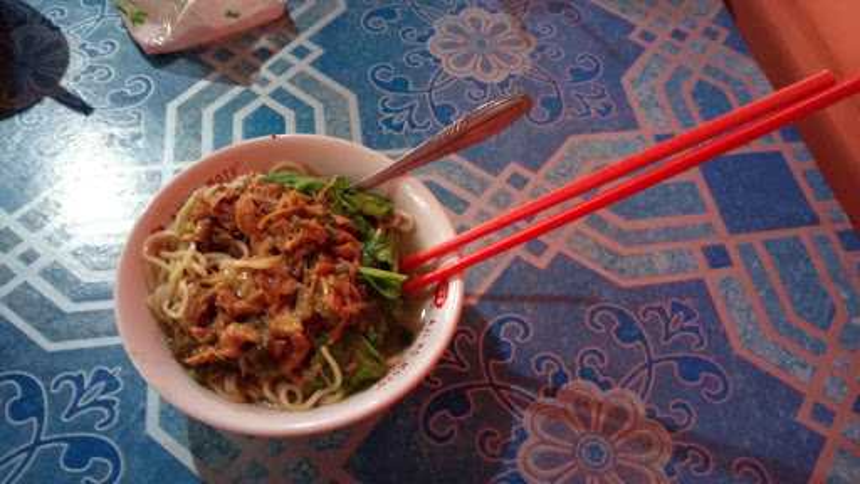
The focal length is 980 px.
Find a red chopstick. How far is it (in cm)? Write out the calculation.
Location: (632, 165)
Edge pixels: (403, 266), (833, 78)
Size in the image = √((833 - 403)² + (266 - 78)²) = 469 px
Actual size ≈ 20.3 cm
Depth = focal length × actual size / size in the image = 980 × 20.3 / 469 = 42.4 cm
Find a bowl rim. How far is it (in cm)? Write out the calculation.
Location: (252, 424)
Edge pixels: (118, 276), (447, 347)
Size in the image = √((447 - 118)² + (347 - 276)²) = 337 px
Actual size ≈ 15.3 cm
Depth = focal length × actual size / size in the image = 980 × 15.3 / 337 = 44.5 cm
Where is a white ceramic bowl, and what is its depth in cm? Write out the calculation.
Location: (264, 417)
Edge pixels: (120, 333), (452, 236)
Size in the image = √((452 - 120)² + (333 - 236)²) = 346 px
Actual size ≈ 16.4 cm
Depth = focal length × actual size / size in the image = 980 × 16.4 / 346 = 46.5 cm
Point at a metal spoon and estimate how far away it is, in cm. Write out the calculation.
Location: (456, 136)
Edge pixels: (356, 187), (529, 98)
Size in the image = √((529 - 356)² + (187 - 98)²) = 195 px
Actual size ≈ 9.5 cm
Depth = focal length × actual size / size in the image = 980 × 9.5 / 195 = 47.7 cm
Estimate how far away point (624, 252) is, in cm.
58.5
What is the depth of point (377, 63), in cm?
67.5
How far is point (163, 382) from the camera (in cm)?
43.9
